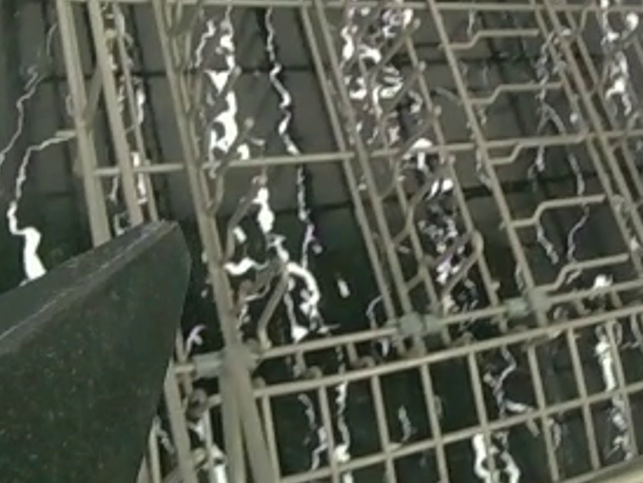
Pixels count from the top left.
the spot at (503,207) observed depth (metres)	0.589
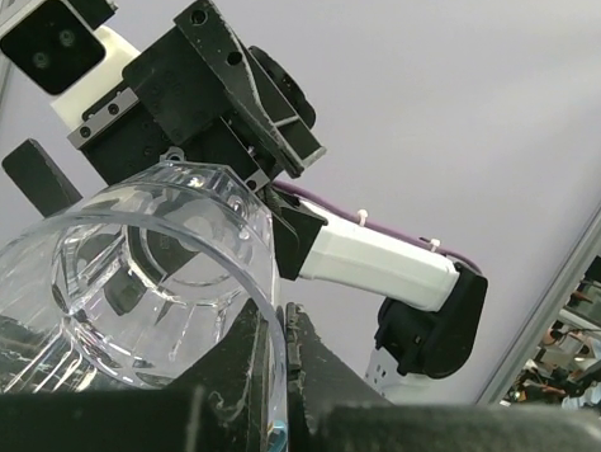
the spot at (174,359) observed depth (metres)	0.155
